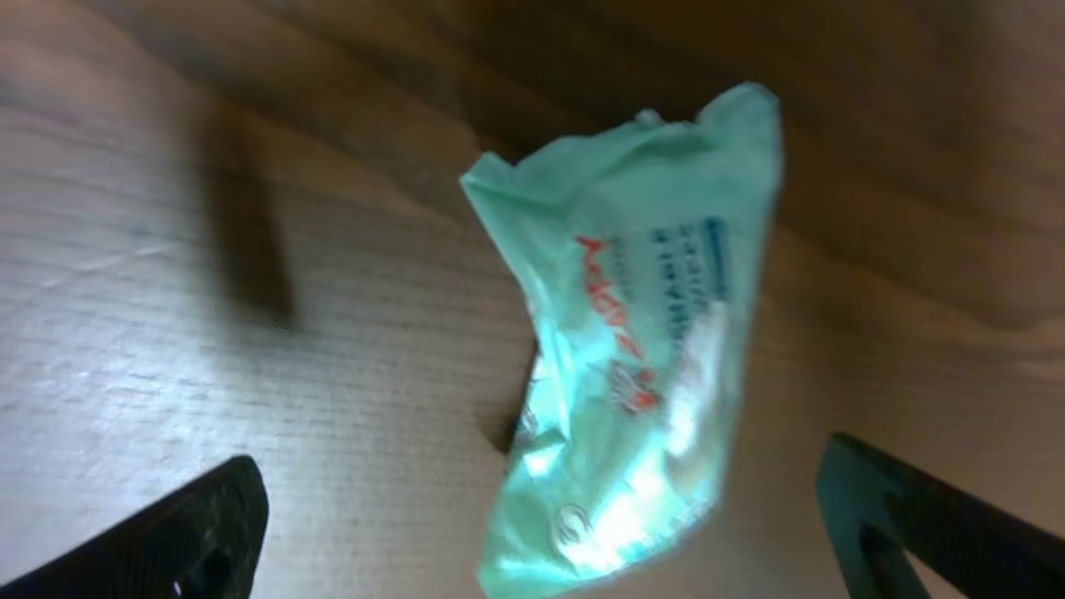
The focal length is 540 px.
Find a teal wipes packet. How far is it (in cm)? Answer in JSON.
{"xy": [626, 215], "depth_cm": 10.2}
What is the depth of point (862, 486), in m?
0.082
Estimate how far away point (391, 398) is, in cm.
13.3
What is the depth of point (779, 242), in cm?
15.9
